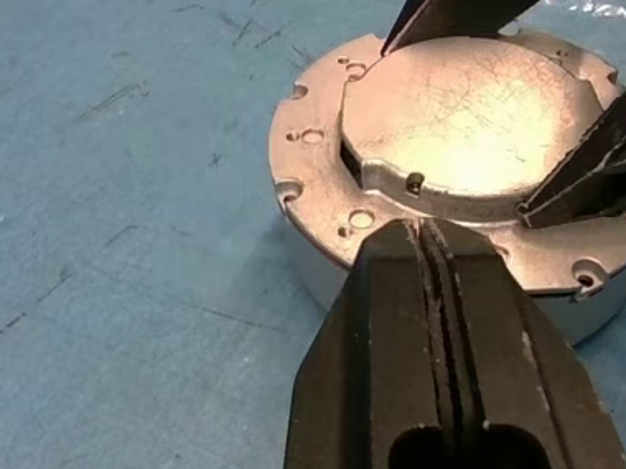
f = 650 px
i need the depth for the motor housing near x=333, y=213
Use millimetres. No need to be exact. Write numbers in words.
One hundred thirty-eight millimetres

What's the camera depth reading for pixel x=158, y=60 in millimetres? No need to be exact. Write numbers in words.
Two hundred forty-one millimetres

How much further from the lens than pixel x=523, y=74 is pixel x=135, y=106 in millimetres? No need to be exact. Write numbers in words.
Seventy-two millimetres

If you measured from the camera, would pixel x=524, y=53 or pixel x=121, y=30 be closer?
Pixel x=524, y=53

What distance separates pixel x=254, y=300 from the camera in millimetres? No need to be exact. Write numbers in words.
One hundred sixty-six millimetres

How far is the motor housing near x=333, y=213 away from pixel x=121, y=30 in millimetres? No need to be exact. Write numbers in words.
One hundred sixty-two millimetres

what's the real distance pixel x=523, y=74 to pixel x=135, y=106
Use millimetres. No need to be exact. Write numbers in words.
One hundred thirty-two millimetres

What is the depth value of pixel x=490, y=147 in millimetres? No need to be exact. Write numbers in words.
One hundred thirty-seven millimetres

